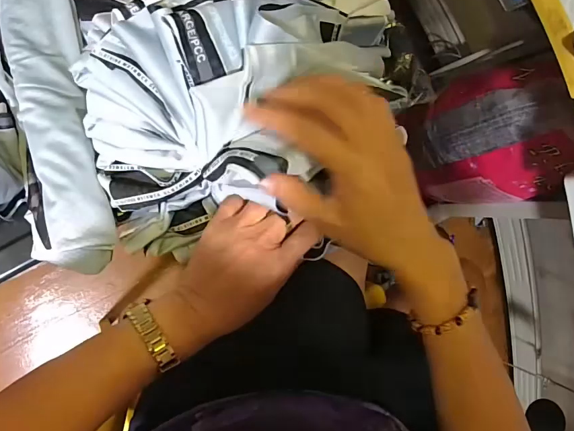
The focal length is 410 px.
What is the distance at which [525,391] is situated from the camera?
3.256 ft

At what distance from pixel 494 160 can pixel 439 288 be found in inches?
19.57

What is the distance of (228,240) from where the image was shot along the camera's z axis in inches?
12.11

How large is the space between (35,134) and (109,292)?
0.548 meters

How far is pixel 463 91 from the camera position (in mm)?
685

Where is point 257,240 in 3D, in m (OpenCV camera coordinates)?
(-0.022, 0.019, 0.307)

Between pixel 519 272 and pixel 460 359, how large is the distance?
0.851 m

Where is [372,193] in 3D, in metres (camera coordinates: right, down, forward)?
(0.053, -0.015, 0.250)

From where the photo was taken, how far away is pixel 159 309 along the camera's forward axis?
0.291m

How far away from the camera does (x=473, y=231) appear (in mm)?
1141

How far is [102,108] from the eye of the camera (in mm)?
334

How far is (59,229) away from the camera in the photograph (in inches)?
13.33

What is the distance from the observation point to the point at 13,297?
736 millimetres

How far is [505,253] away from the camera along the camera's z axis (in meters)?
0.988

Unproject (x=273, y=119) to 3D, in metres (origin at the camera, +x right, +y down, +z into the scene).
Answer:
(-0.007, -0.060, 0.254)
